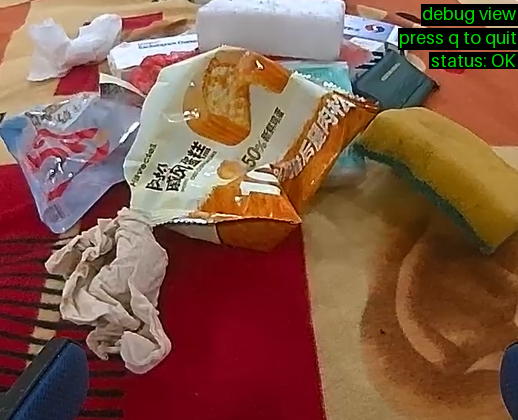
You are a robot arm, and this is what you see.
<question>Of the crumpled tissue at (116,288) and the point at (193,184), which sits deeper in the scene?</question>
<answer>the point at (193,184)</answer>
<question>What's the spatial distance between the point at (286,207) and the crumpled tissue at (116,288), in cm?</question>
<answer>8.2 cm</answer>
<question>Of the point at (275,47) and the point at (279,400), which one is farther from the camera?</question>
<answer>the point at (275,47)</answer>
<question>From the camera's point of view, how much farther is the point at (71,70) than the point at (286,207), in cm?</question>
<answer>18.7 cm</answer>
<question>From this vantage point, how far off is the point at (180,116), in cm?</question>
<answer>24.8 cm</answer>
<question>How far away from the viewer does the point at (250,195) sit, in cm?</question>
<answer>22.0 cm</answer>
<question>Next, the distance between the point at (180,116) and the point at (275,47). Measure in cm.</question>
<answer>7.7 cm</answer>
